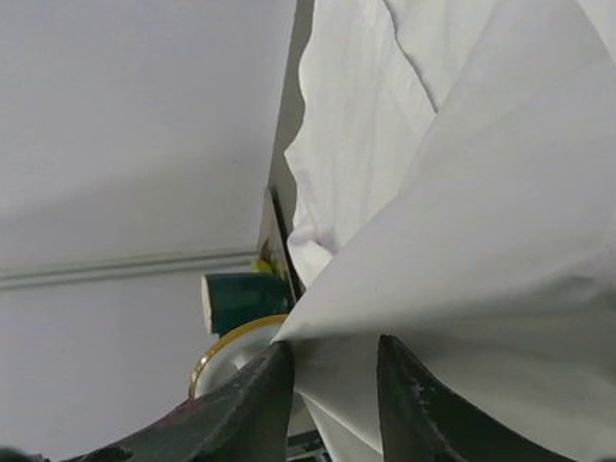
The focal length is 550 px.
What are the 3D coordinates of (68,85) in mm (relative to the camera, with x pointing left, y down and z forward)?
(280, -170, 676)

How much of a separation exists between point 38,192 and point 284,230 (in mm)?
374

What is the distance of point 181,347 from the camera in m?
1.016

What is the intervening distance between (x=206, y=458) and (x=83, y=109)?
2.344 feet

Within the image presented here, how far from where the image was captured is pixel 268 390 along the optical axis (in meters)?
0.123

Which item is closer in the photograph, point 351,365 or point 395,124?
point 351,365

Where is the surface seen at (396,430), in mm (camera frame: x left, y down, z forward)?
(-18, 39, 105)

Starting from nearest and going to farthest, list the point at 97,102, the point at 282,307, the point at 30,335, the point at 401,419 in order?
the point at 401,419 → the point at 97,102 → the point at 282,307 → the point at 30,335

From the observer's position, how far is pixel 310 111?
548 millimetres

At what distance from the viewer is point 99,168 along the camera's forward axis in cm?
81.4

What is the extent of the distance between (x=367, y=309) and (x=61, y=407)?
0.938 meters

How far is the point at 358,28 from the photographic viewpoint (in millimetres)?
398

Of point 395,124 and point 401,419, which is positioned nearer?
point 401,419

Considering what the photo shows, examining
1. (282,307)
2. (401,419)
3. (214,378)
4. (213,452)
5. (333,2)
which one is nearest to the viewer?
(213,452)

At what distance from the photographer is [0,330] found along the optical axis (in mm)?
979

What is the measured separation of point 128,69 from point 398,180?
445 mm

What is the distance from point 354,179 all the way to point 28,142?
1.678 feet

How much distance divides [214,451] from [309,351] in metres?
0.080

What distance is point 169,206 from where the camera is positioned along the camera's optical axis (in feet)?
3.053

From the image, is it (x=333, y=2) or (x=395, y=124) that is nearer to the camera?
(x=395, y=124)

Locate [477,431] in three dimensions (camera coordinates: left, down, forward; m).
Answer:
(-0.027, 0.032, 0.083)

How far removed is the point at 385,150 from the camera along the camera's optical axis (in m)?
0.363

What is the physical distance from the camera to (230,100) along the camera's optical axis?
74.0 cm
